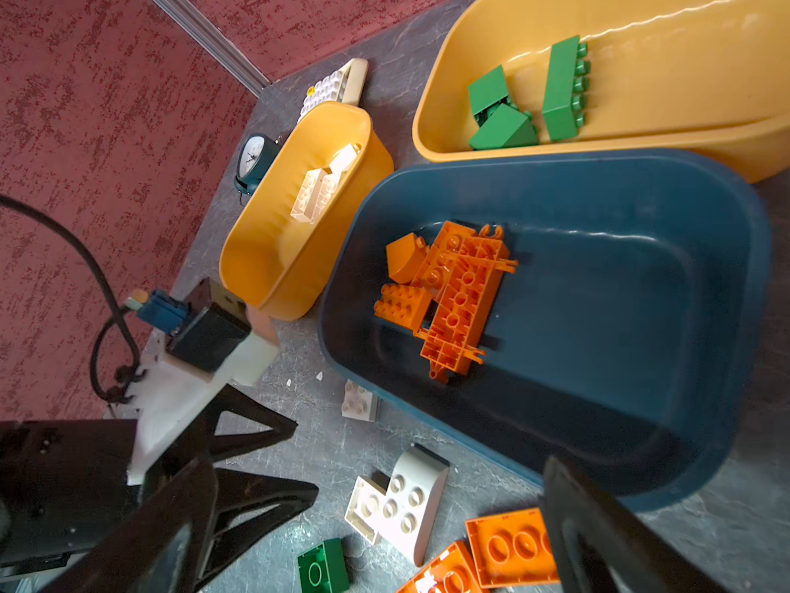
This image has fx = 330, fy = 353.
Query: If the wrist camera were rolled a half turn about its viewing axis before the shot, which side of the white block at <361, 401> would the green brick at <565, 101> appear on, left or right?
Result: Left
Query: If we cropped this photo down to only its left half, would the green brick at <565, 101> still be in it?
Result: No
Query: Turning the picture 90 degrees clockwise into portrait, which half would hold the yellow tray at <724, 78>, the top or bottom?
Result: Bottom
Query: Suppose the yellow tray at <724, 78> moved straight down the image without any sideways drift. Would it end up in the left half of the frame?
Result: No
